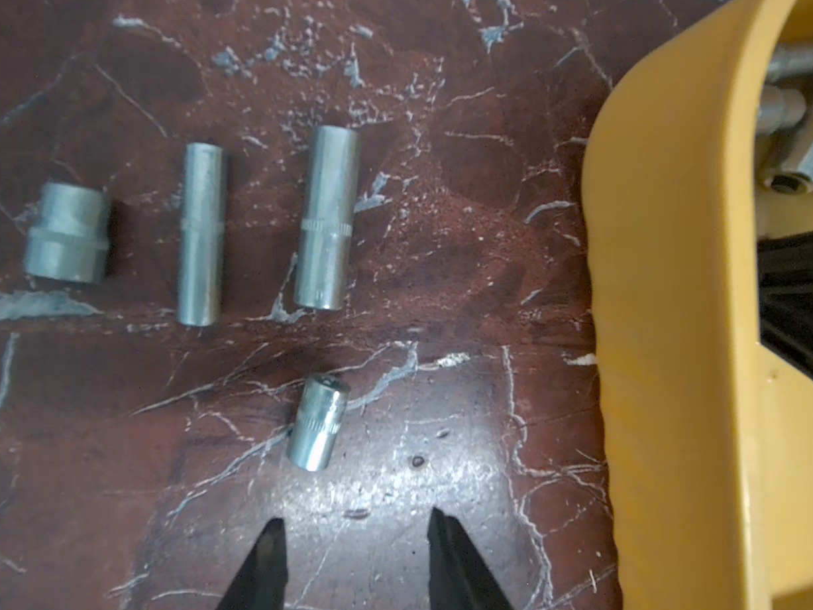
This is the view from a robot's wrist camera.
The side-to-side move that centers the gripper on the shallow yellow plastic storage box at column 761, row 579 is 85 mm right.
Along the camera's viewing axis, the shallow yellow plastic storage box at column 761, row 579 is 94 mm out.
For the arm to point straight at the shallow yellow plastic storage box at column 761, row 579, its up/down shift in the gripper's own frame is 7 mm down.
